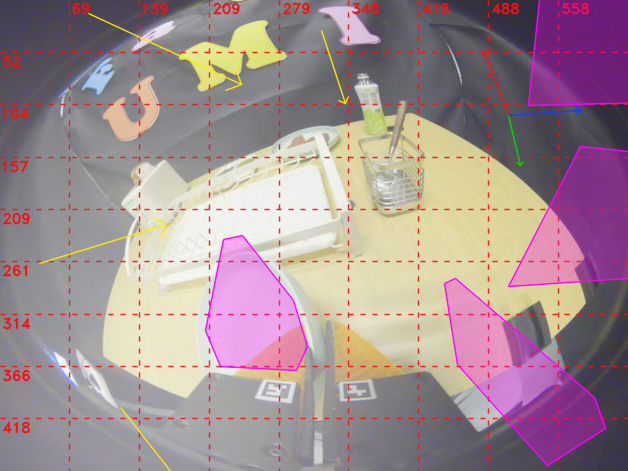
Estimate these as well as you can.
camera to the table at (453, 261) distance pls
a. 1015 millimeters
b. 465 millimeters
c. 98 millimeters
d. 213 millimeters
d

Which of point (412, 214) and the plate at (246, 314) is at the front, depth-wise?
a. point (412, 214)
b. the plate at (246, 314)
b

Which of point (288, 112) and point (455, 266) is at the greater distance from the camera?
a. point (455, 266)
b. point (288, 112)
b

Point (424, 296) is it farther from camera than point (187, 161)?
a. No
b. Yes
a

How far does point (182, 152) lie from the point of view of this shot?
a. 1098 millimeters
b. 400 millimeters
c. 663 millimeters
c

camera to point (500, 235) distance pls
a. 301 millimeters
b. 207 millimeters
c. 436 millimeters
b

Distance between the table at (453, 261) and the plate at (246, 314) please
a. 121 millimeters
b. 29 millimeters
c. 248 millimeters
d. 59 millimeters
c

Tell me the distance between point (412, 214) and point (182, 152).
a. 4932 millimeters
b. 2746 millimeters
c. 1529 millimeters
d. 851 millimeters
d

